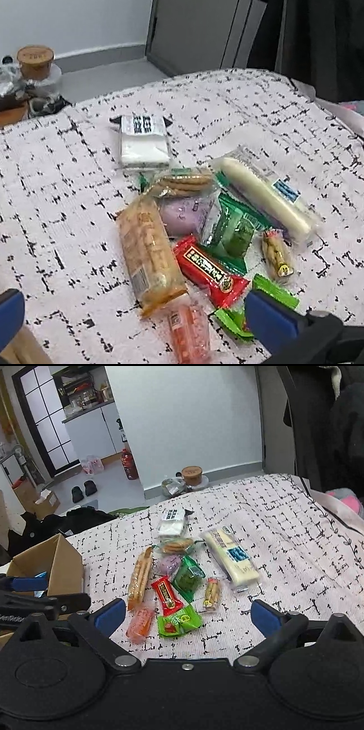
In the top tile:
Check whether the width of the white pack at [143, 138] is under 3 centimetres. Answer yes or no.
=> no
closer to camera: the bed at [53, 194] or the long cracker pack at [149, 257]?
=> The long cracker pack is closer to the camera.
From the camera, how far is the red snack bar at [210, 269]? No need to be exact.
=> Somewhere near 29 centimetres.
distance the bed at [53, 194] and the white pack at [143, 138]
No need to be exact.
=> I get 11 centimetres.
